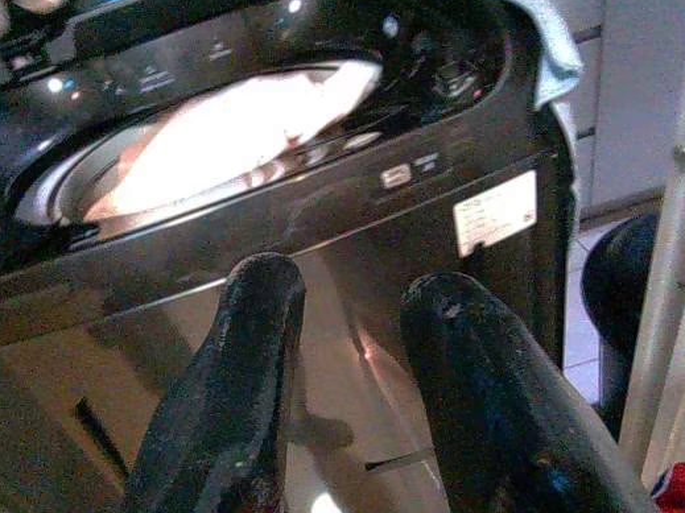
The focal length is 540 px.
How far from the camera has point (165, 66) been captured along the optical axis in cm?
64.6

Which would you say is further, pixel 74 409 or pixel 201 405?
pixel 74 409

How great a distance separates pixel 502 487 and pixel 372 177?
0.281 metres

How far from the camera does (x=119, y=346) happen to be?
0.350 metres

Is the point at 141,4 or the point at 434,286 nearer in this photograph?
the point at 434,286

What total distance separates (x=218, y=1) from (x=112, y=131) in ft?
0.641

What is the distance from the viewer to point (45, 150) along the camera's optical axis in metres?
0.604

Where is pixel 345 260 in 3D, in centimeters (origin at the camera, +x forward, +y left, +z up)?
(35.8, -0.1, -0.3)

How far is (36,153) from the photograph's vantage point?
0.598 meters

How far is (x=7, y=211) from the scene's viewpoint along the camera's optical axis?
1.735ft

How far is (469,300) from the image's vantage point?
0.084 m

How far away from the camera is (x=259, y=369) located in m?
0.067

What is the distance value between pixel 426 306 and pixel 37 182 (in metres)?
0.601

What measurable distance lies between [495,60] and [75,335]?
325mm

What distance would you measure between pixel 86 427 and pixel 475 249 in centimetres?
31.5

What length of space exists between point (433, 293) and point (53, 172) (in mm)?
604

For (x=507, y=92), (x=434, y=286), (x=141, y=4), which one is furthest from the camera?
(x=141, y=4)

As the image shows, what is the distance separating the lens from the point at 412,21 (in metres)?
0.490

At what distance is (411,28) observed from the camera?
0.487m

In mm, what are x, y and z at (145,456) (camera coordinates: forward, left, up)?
(59, 22, -23)

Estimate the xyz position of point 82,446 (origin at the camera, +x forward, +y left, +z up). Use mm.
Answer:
(399, 199, -146)

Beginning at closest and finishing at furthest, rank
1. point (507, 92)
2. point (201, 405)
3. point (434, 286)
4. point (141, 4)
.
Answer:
point (201, 405)
point (434, 286)
point (507, 92)
point (141, 4)

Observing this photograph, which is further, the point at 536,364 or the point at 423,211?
the point at 423,211
